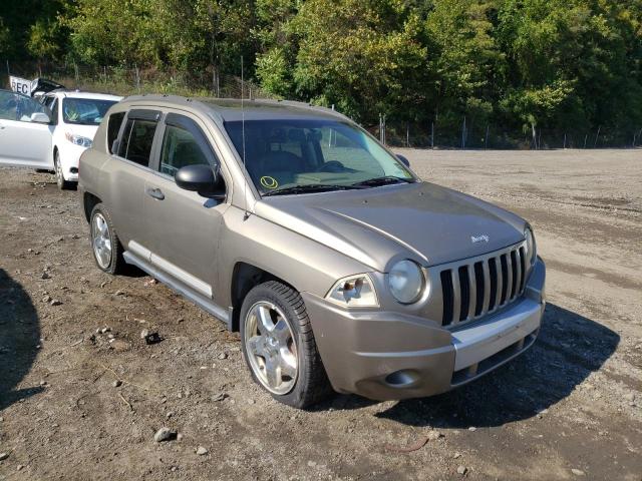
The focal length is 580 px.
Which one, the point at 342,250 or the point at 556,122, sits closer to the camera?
the point at 342,250

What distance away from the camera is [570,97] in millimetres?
45688

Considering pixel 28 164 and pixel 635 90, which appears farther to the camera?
pixel 635 90

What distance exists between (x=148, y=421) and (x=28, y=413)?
0.73 meters

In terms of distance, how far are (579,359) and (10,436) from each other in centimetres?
392

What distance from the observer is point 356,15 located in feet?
104

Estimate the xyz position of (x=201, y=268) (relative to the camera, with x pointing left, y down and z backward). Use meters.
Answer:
(0.87, 0.20, -4.18)

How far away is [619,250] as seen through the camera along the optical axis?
7.80 metres

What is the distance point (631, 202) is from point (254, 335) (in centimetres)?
1079

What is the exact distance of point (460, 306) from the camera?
10.6 ft

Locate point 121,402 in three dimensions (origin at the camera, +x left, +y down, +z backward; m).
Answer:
(1.26, 1.02, -3.65)

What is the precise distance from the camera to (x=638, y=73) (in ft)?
184

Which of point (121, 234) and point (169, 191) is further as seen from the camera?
point (121, 234)

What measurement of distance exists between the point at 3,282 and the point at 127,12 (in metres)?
37.4

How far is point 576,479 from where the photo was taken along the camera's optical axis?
9.91 ft

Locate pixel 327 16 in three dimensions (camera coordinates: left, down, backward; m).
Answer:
(-0.35, -12.12, -31.19)

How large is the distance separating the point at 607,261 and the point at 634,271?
1.40 ft

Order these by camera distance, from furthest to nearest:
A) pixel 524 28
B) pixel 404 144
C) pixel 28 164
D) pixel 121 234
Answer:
1. pixel 524 28
2. pixel 404 144
3. pixel 28 164
4. pixel 121 234

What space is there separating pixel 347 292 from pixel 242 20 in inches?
1481

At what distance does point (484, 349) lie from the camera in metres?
3.27

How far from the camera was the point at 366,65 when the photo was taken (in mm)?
31469

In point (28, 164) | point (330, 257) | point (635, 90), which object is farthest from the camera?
point (635, 90)

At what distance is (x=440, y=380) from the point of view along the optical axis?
3.14 meters
